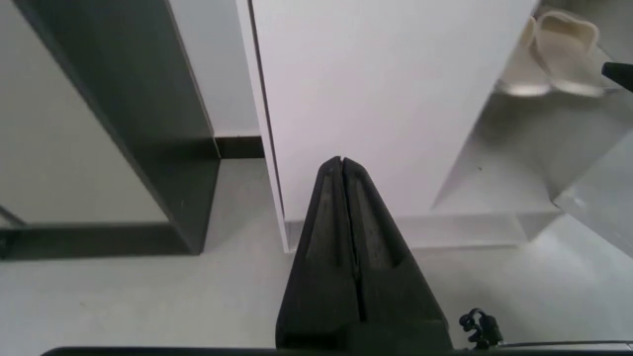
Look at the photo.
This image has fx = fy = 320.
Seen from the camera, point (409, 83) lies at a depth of 14.1 inches.
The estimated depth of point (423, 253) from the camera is 27.3 inches.
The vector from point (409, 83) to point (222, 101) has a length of 19.0 inches.
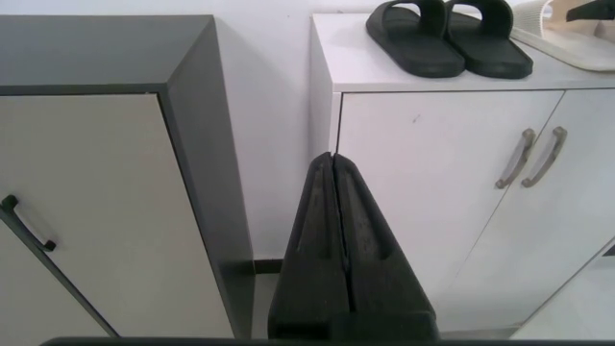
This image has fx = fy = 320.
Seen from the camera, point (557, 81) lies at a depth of 14.2 inches.
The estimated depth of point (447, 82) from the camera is 13.9 inches.
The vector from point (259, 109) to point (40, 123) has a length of 15.0 inches.
